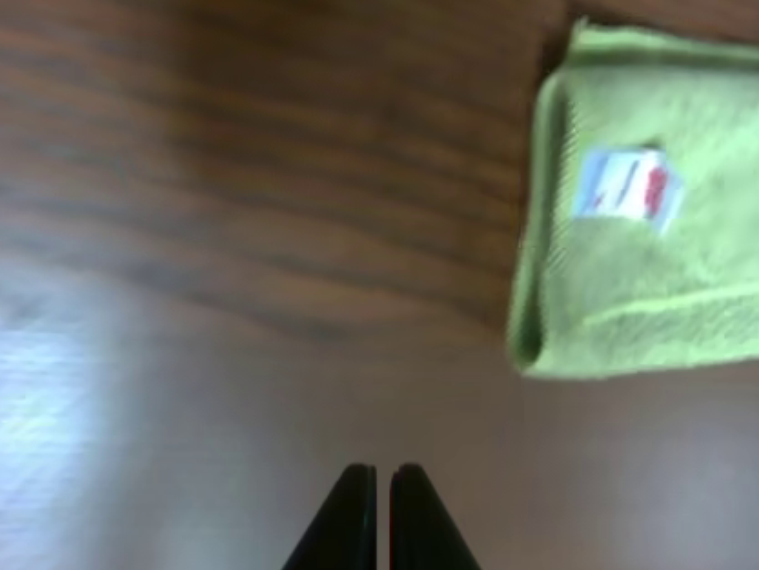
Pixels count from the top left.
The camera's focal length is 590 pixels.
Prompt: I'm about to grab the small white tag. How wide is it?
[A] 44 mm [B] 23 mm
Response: [B]

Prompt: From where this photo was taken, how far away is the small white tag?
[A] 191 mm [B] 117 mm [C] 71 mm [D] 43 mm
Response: [A]

